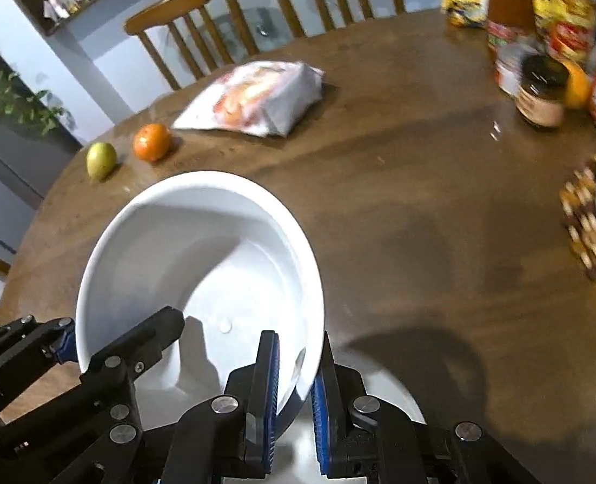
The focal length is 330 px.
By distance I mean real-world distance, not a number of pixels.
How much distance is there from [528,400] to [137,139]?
0.551 meters

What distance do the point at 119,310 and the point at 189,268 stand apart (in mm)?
42

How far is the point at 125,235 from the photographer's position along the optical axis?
0.141 metres

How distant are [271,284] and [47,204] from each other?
2.269 feet

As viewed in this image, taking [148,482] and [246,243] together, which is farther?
[246,243]

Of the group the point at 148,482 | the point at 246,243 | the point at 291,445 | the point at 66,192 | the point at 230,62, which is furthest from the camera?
the point at 230,62

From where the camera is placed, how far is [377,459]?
60 mm

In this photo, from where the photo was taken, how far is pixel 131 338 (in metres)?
0.123

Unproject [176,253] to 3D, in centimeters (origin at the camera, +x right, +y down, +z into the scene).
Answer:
(-6.0, 0.5, 15.7)

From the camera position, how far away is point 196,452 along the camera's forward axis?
5.8cm

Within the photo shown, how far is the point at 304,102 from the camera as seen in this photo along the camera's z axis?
0.385 m

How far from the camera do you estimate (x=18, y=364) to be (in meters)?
0.101

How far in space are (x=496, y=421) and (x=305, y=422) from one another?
138 millimetres

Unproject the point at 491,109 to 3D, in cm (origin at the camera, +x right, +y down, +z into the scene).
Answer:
(22.4, -15.5, 31.8)

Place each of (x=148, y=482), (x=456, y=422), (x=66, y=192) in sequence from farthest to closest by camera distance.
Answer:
(x=66, y=192) > (x=456, y=422) > (x=148, y=482)

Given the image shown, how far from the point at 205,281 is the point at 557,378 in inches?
9.76

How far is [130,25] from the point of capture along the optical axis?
89.6 cm

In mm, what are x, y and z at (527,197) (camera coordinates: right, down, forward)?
(210, -43, 252)

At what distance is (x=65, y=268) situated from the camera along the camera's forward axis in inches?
16.70

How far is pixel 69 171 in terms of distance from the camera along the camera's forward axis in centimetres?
61.0

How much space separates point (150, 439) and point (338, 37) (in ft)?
2.017

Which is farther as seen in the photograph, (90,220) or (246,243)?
(90,220)

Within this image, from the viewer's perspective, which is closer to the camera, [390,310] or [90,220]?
[390,310]
